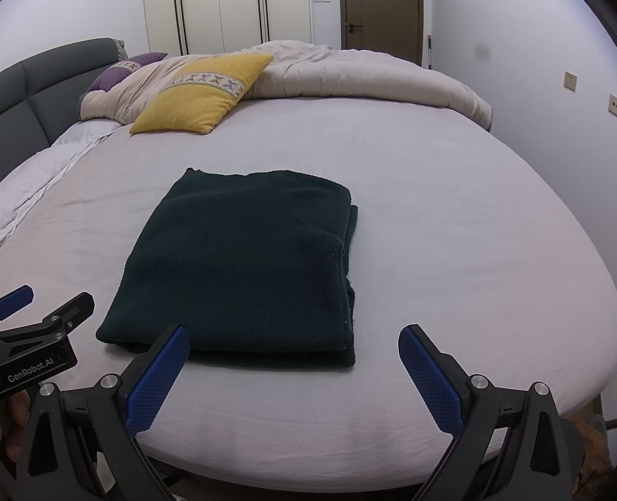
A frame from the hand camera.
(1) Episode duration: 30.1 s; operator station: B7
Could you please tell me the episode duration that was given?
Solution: 30.1 s
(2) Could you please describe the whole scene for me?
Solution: A folded dark green cloth item lies on a bed covered with a pale sheet, with gripper jaws visible at the bottom of the view. A yellow pillow, a purple pillow and a bunched-up pale duvet are farther back on the bed. Behind it are light-coloured cabinets, a brown door and a white wall.
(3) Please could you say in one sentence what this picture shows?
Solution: The picture shows a bedroom where a folded dark fabric item rests on a pale bed in front of a gripper.
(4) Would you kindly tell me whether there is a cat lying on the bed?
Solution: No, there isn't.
(5) Report the depth value at the bed @ (468, 236). Reply in plain English.
Solution: Measured from the camera, the bed @ (468, 236) is 28.3 cm away.
